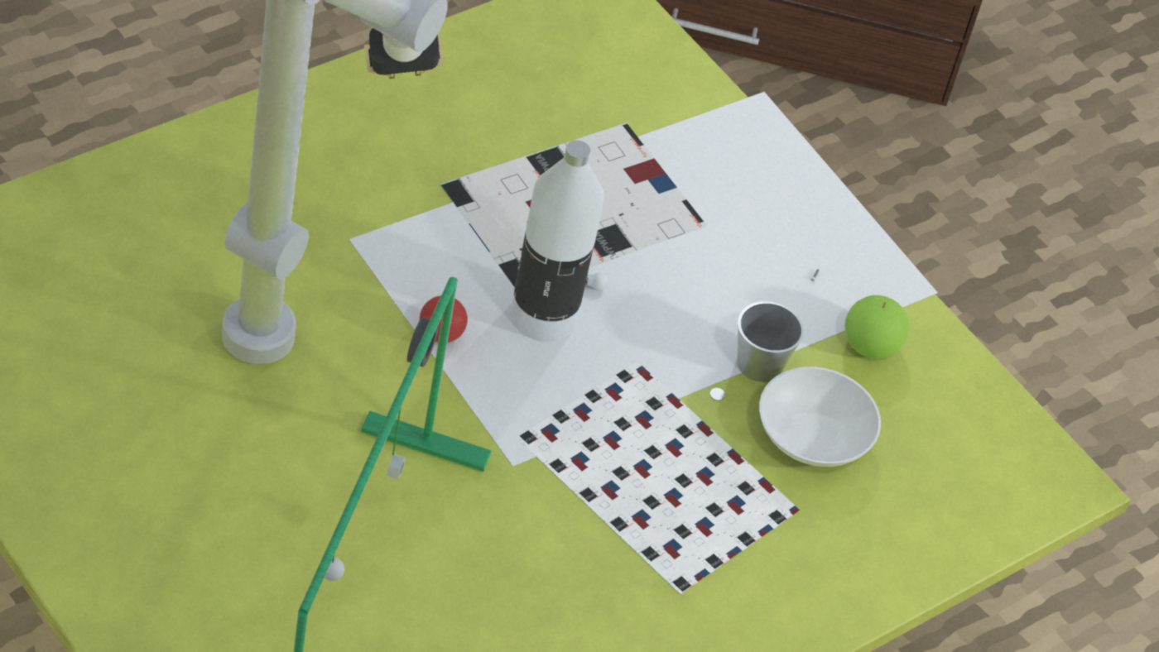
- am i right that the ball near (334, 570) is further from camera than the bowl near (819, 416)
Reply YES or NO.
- NO
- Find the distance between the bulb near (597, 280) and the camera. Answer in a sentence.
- The photo places the bulb near (597, 280) at a depth of 3.65 m.
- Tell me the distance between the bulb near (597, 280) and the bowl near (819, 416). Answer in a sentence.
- Measured point to point, the bulb near (597, 280) and the bowl near (819, 416) are 0.34 m apart.
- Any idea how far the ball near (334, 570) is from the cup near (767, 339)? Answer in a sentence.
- The Euclidean distance from the ball near (334, 570) to the cup near (767, 339) measures 0.85 m.
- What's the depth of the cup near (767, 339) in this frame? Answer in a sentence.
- The camera sees the cup near (767, 339) at a depth of 3.63 m.
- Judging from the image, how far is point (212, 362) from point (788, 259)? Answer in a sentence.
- The actual distance between point (212, 362) and point (788, 259) is close to 0.79 m.
